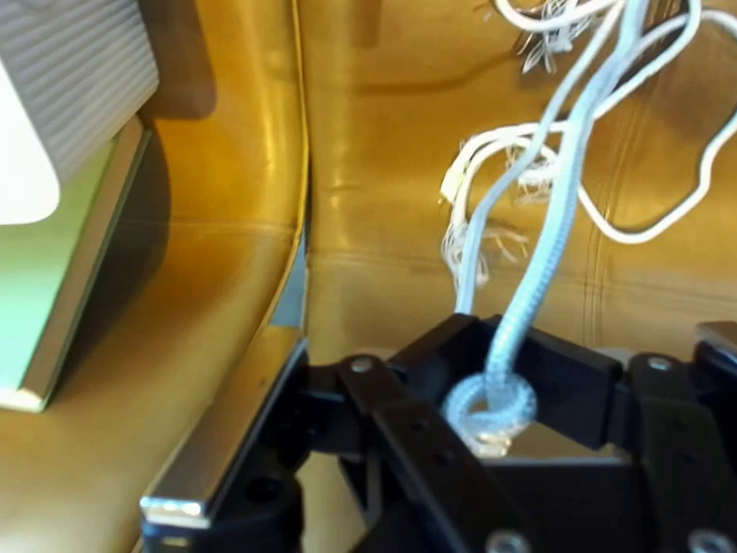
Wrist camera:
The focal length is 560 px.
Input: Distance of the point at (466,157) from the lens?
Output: 381 mm
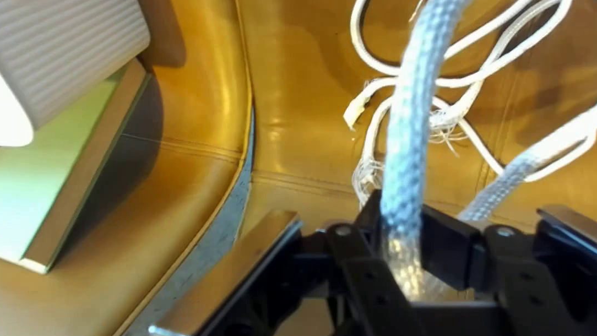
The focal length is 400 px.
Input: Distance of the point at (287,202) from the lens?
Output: 377 mm
